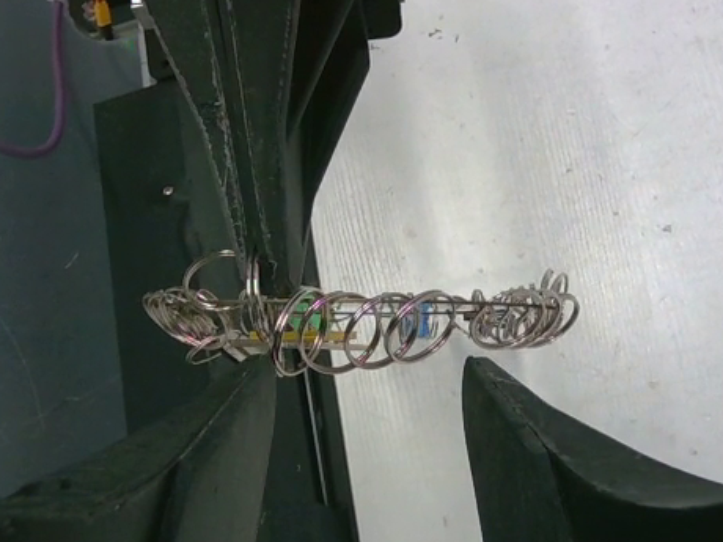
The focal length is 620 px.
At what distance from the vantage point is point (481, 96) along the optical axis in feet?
1.343

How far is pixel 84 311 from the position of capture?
464 millimetres

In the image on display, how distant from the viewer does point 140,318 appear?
0.449 metres

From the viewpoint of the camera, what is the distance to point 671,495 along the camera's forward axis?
6.1 cm

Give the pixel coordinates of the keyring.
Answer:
(365, 321)

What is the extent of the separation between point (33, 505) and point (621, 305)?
1.179 feet

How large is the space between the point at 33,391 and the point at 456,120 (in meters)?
0.367

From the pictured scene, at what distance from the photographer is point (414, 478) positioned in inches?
15.13

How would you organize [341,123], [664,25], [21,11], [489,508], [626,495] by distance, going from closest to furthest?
[626,495]
[489,508]
[341,123]
[664,25]
[21,11]

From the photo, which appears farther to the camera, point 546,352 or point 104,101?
point 104,101

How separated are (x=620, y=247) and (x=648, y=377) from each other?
0.261 ft

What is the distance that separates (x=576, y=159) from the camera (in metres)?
0.387

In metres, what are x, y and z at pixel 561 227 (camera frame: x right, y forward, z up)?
(0.125, 0.383, 0.027)

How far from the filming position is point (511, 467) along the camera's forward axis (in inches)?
3.70

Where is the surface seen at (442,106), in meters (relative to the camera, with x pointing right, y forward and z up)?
(0.054, 0.416, 0.110)

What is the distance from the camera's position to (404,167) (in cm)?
41.6

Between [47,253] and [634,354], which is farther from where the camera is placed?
[47,253]

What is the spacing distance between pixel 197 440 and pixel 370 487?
32.2 cm
